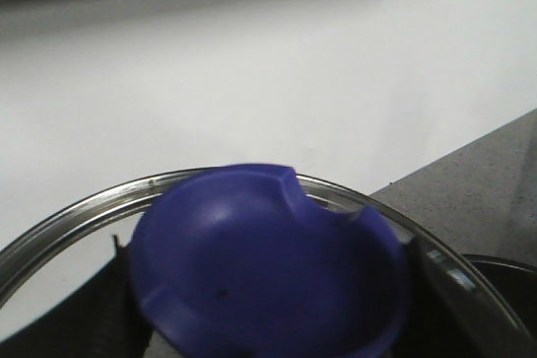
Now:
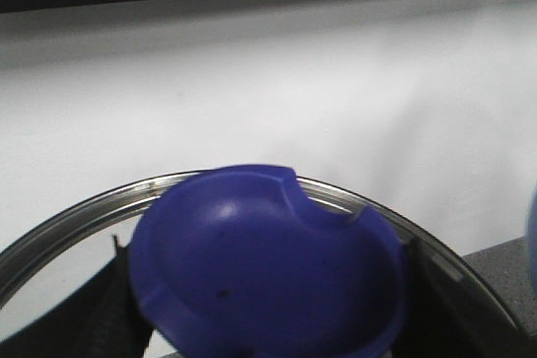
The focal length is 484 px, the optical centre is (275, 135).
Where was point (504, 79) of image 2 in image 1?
[327, 57]
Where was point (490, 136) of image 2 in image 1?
[322, 111]
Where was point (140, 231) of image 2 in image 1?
on the gripper
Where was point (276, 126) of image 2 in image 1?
[99, 125]
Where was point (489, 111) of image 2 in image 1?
[317, 88]
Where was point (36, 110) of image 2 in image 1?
out of view
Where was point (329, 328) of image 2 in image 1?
on the gripper
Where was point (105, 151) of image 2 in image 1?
out of view
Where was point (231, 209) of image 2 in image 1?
moved
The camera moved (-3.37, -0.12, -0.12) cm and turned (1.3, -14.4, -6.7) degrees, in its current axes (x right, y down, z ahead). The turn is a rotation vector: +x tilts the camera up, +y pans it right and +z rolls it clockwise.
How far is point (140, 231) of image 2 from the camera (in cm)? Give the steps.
Same point in image 1: it moves with the camera, so can't triangulate
Estimated depth ≈ 10.8 cm
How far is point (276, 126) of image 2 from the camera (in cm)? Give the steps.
Same point in image 1: (99, 125)
Lens distortion: small
Corrected for the turn = (99, 125) rotated by (-1.3, 14.4, 6.7) degrees = (229, 124)
Disparity in x = 229 - 276 = -47 px
Pixels from centre = 229 - 275 = -46 px
Depth = (focal length · move right - pixels from centre · move ahead) / disparity = (484 · (-3.37) - (-46) · (-0.12)) / (-47) = (-1631.08 - 5.52) / (-47) = -1636.6 / (-47) = 34.8 cm
